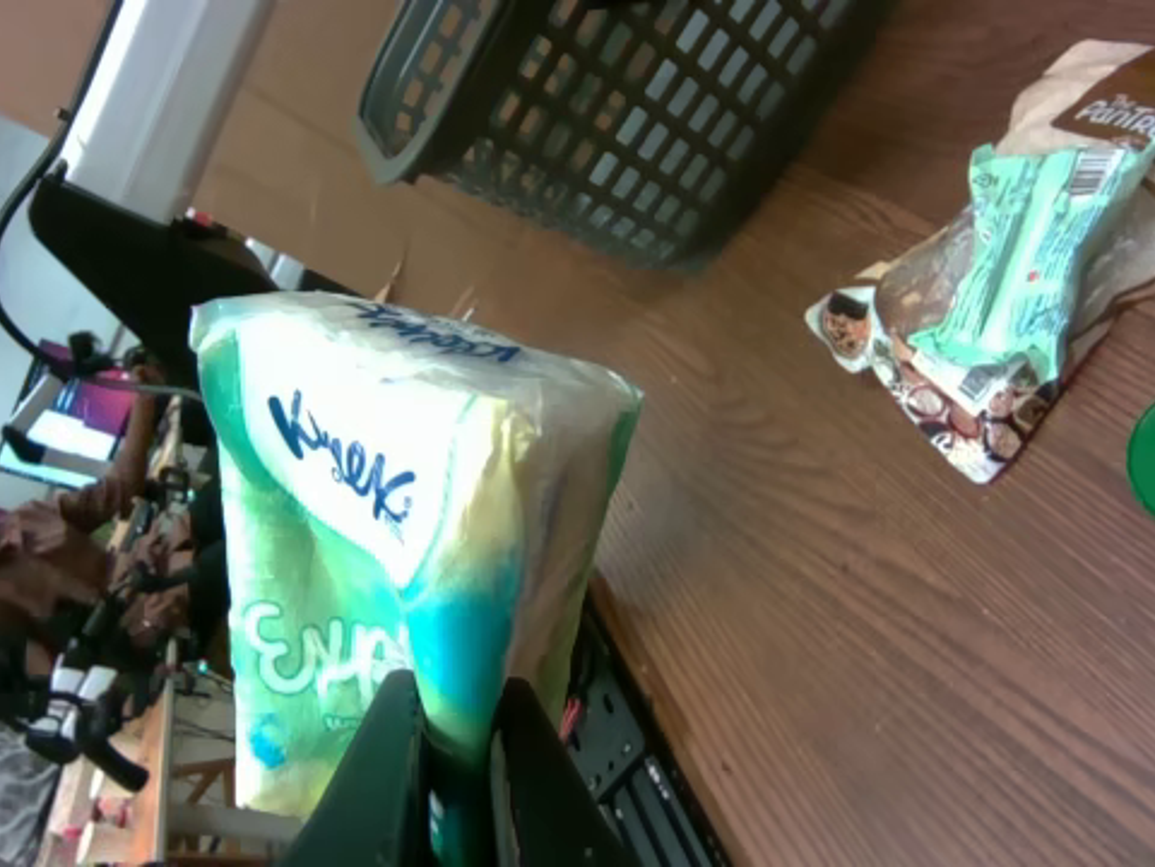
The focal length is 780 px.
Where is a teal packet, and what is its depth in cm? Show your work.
Position in the image: (1050, 201)
Edge pixels: (993, 367), (1067, 150)
Size in the image = √((1067 − 993)² + (367 − 150)²) = 229 px
Physical size ≈ 11.3 cm
Distance = focal length × physical size / size in the image = 780 × 11.3 / 229 = 38.5 cm
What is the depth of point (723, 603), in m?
0.52
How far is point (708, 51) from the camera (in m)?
0.55
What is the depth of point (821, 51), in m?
0.58
